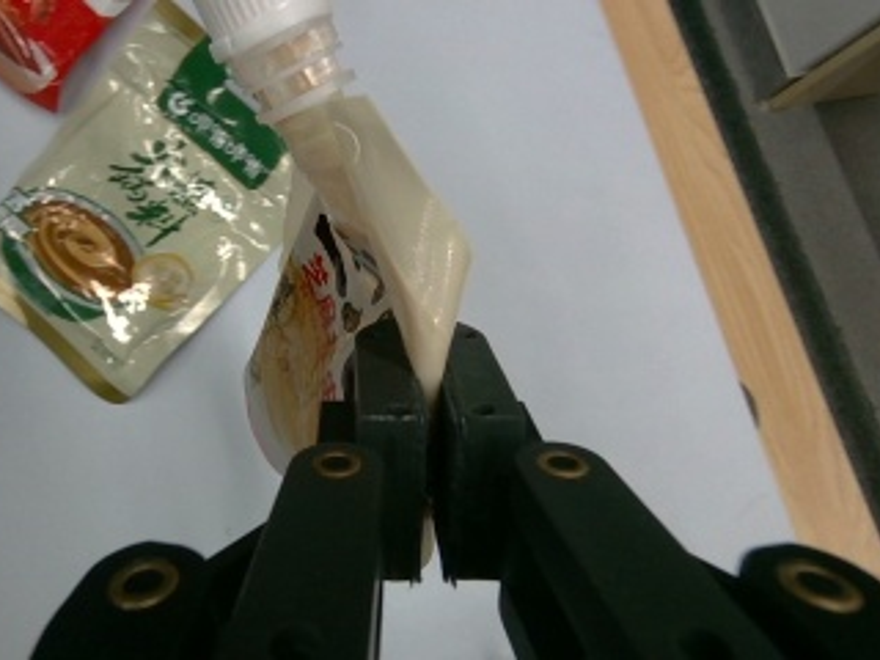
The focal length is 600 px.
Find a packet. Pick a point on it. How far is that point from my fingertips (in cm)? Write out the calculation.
Where the fingertips would meet: at (411, 364), depth ≈ 11.2 cm
Packet: at (133, 226), depth ≈ 29.4 cm
Ahead = object depth − fingertip depth = 29.4 − 11.2 = 18.2 cm
Right of the fingertips ≈ -12.3 cm
Down from the fingertips ≈ -5.7 cm
Total distance = √(ahead² + right² + down²) = √(18.2² + (-12.3)² + (-5.7)²) = 22.7 cm
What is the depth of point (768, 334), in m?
0.42
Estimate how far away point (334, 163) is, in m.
0.09
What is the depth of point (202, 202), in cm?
31.7
